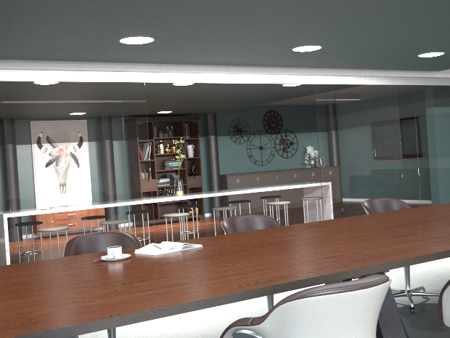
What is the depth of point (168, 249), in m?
3.100
